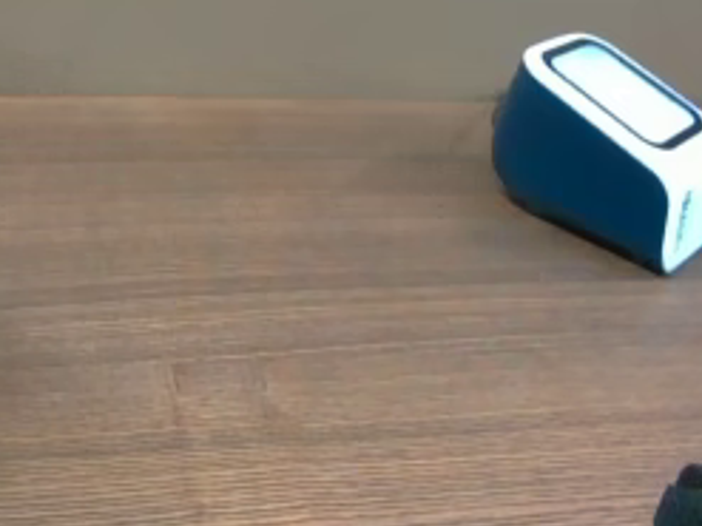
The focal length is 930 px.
Prompt: Tell me if the spot at pixel <206, 410> is nearer to the camera than 210 mm.
A) No B) Yes
Response: A

Prompt: Is the camera more than 1000 mm away from the spot at pixel <95, 234>?
A) No B) Yes
Response: A

Prompt: From where this photo was taken, how far away is the spot at pixel <237, 410>?
A) 650 mm B) 211 mm C) 370 mm D) 120 mm
Response: C

Prompt: From the camera's point of view, is the spot at pixel <419, 518> more than 100 mm away?
A) Yes B) No
Response: A

Prompt: Report the point-to-point distance between the spot at pixel <95, 234> and the spot at pixel <535, 100>.
A) 374 mm B) 247 mm
Response: B

Prompt: Along the viewing direction, how far away is the spot at pixel <441, 115>?
A) 1561 mm B) 432 mm C) 662 mm D) 1017 mm
Response: C

Prompt: From the camera's point of view, which is nearer: the spot at pixel <405, 371> or the spot at pixel <535, 100>?
A) the spot at pixel <405, 371> B) the spot at pixel <535, 100>
Response: A

Prompt: Straight-line distance, the spot at pixel <237, 410> to the spot at pixel <405, 371>?
A) 80 mm B) 115 mm
Response: A

